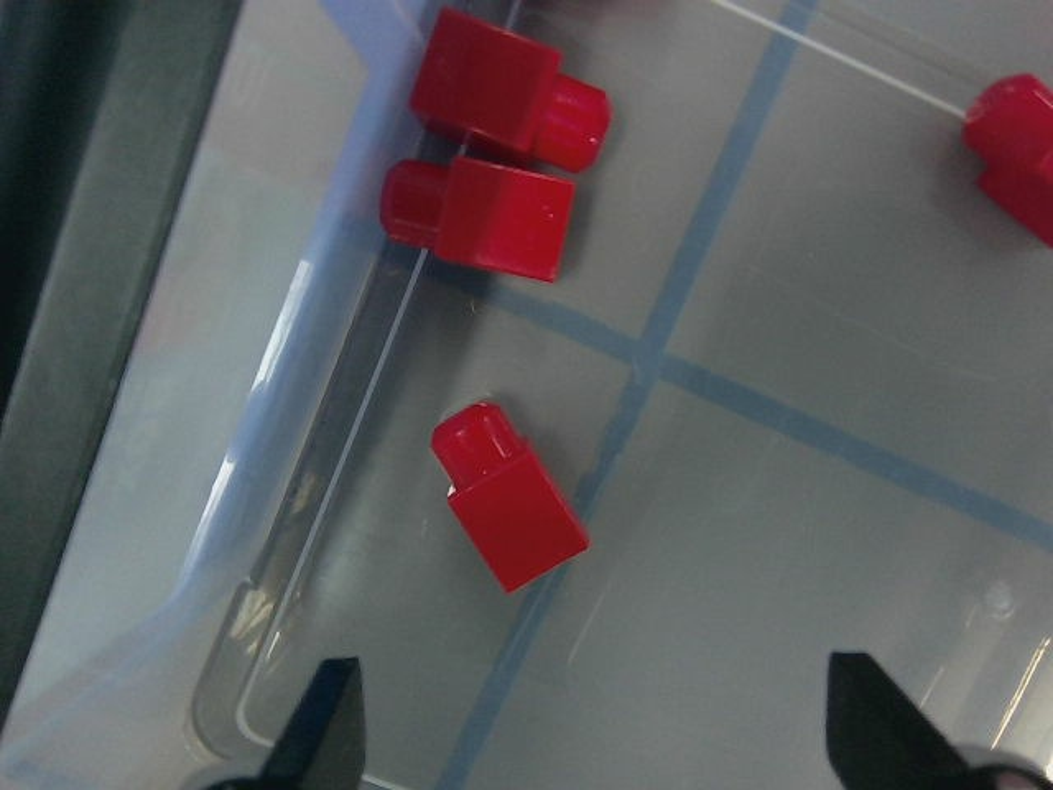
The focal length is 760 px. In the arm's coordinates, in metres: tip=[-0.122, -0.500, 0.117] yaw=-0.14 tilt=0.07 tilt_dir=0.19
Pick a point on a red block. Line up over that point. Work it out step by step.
Red block: pixel (505, 501)
Spot straight below the gripper: (556, 558)
Gap right in the image ≈ -0.016 m
Gap up in the image ≈ 0.018 m
Image right, in the arm's axes = (cos(yaw), sin(yaw)) = (cos(-0.14), sin(-0.14)) = (0.990, -0.140)
Image up, in the arm's axes = (-sin(yaw), cos(yaw)) = (0.140, 0.990)
Move = gap right · image right + gap up · image up = -0.016 · (0.990, -0.140) + 0.018 · (0.140, 0.990) = (-0.013, 0.020) m
New position = tip + move = (-0.122, -0.500) + (-0.013, 0.020) = (-0.135, -0.480) m
Length of the move = √((-0.013)² + 0.020²) = 0.024 m
Lined up before the move (within 0.02 m)? 0.024 ≥ 0.02, so no
